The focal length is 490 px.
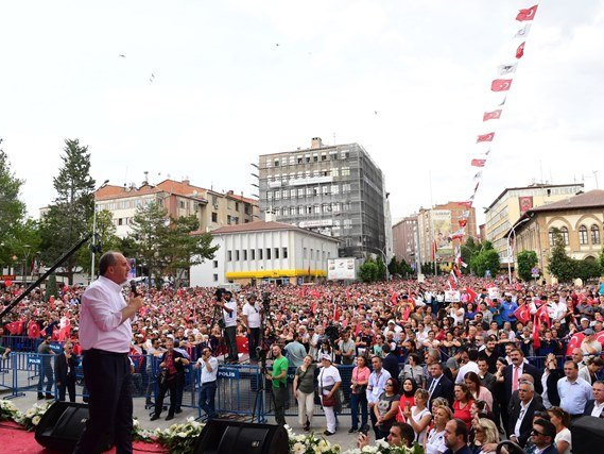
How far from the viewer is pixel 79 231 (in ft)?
189

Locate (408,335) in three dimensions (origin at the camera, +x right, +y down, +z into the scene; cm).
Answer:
(260, 265, 1200)

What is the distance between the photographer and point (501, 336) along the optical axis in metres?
11.3

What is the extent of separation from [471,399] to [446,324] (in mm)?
6178

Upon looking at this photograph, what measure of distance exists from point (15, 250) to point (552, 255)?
58.6 meters

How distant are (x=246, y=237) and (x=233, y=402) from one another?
177 feet

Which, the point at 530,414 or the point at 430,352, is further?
the point at 430,352

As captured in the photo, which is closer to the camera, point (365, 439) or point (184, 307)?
point (365, 439)

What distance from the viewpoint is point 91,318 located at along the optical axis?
3428 mm

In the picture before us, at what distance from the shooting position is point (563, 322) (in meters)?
14.0

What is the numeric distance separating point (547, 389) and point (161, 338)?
9043mm

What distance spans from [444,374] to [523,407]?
1.65 metres

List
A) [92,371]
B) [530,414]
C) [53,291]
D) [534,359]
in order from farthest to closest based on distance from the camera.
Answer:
1. [53,291]
2. [534,359]
3. [530,414]
4. [92,371]

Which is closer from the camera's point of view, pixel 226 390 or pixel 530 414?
pixel 530 414

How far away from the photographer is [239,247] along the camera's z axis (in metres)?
64.8

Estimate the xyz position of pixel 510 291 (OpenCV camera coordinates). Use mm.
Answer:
(8945, 2788, 21005)

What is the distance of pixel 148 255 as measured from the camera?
4492 centimetres

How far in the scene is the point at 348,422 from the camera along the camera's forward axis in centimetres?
1059

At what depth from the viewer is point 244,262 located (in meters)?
64.3

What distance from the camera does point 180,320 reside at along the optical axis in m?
18.0

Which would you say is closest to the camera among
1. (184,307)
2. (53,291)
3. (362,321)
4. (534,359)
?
(534,359)

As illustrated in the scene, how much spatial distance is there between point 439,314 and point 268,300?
656 centimetres

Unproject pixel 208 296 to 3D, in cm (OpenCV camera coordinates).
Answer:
(-619, 458, 3287)
